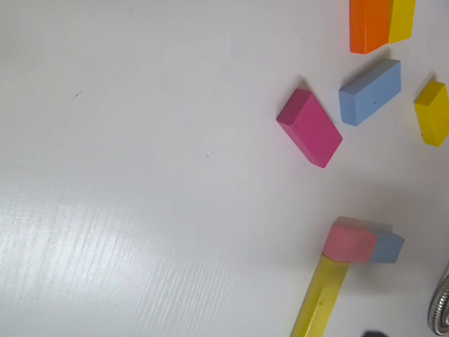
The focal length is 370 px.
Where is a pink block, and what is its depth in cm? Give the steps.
Location: (305, 120)
Edges: (294, 141), (327, 115)
Size in pixels = √((327 - 294)² + (141 - 115)²) = 42 px
Physical size ≈ 3.3 cm
Distance = focal length × physical size / size in pixels = 370 × 3.3 / 42 = 29.1 cm
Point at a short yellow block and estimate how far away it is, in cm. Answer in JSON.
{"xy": [327, 278], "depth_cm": 34.8}
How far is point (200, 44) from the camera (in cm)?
22.5
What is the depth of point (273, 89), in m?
0.27
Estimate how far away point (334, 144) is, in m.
0.30
